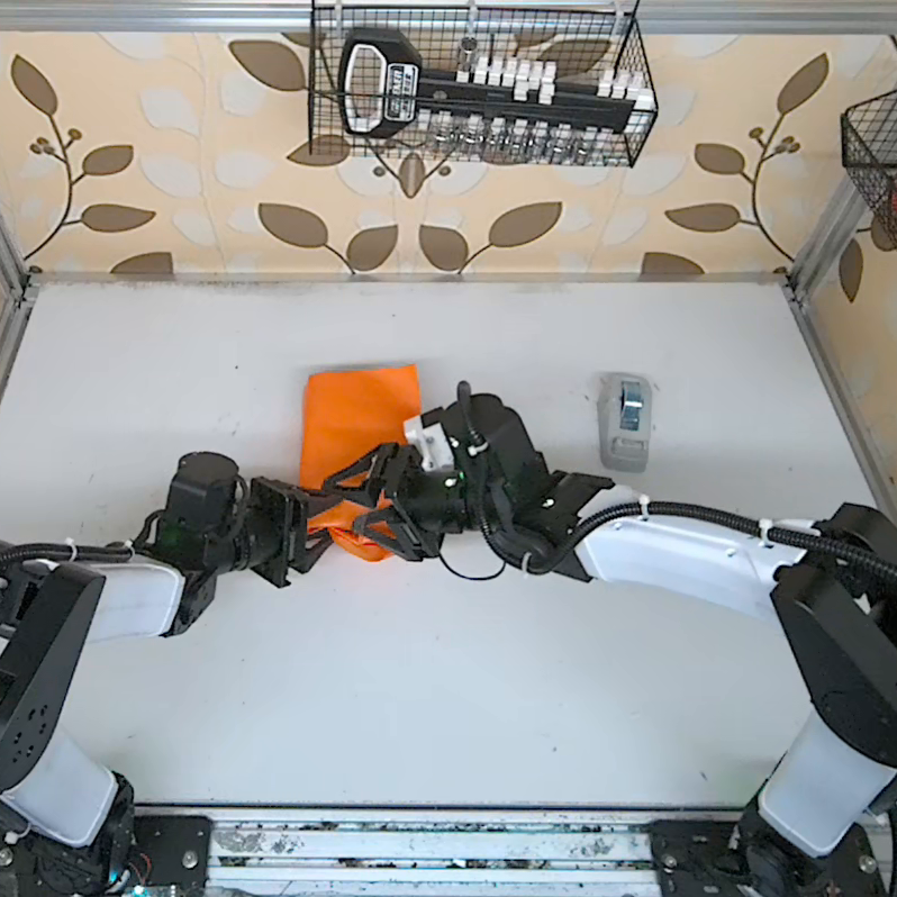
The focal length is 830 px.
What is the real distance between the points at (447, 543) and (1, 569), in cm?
42.6
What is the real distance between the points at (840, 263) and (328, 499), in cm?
85.7
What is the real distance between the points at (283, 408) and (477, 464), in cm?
38.4
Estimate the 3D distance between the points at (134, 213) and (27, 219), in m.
0.159
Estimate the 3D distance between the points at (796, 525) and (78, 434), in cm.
83.7
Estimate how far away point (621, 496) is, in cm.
66.0
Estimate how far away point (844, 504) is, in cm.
51.7
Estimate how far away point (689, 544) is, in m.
0.567
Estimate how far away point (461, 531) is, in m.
0.752
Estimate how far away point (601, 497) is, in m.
0.658
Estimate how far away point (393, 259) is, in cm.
124.2
